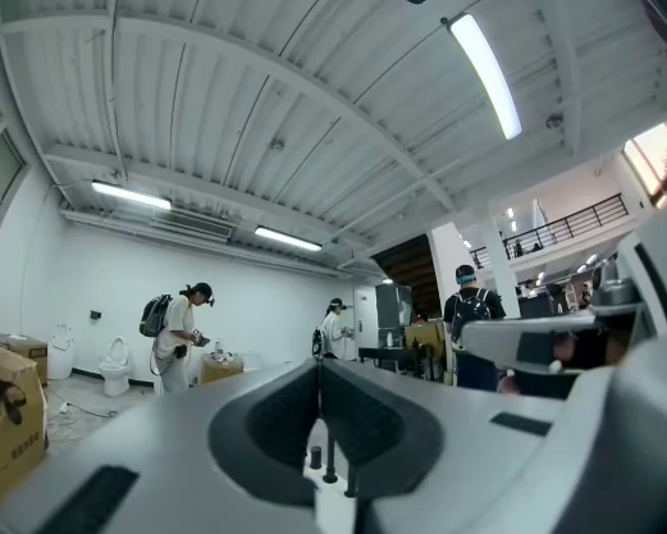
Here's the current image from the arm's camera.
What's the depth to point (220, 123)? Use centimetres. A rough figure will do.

about 141 centimetres

